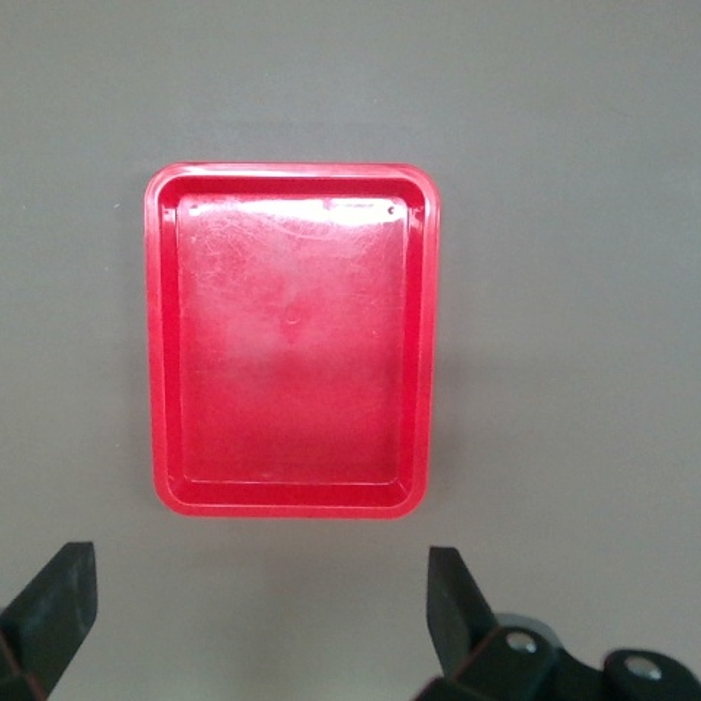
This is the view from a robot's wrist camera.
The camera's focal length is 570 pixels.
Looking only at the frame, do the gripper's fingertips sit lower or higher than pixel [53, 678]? Higher
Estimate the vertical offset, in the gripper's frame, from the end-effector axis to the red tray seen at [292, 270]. Up by 3.7 in
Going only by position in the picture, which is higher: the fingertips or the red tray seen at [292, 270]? The red tray seen at [292, 270]
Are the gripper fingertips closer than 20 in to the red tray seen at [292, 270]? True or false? True
